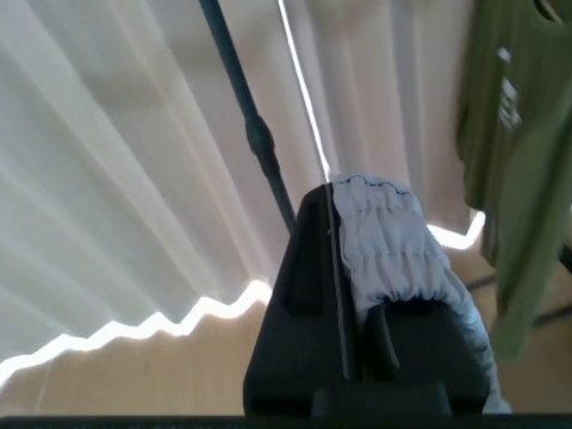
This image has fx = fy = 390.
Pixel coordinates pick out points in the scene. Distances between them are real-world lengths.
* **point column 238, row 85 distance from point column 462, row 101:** 62.6 cm
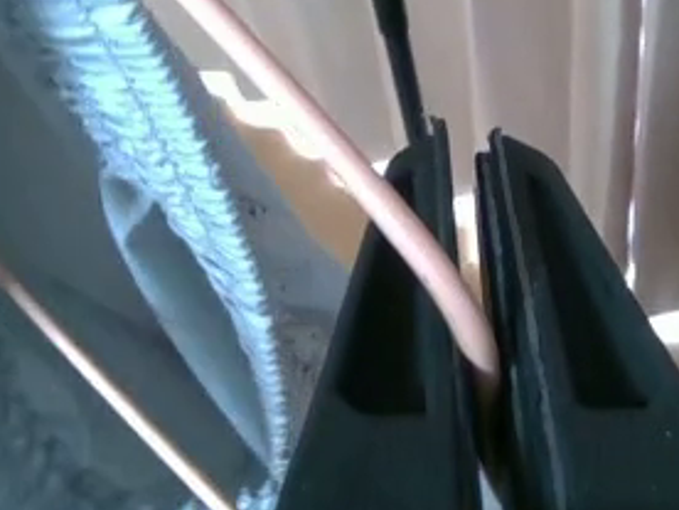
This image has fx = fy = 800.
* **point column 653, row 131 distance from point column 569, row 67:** 13.2 cm
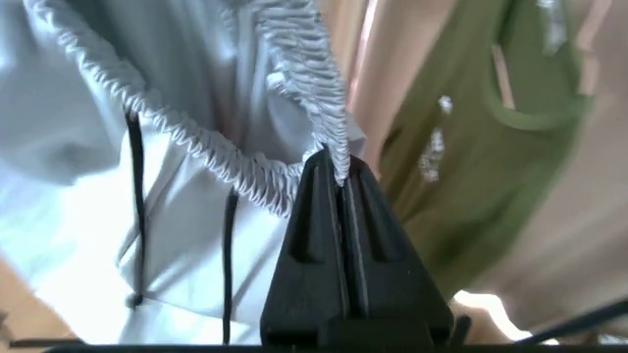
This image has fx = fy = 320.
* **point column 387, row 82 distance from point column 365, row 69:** 6.4 cm
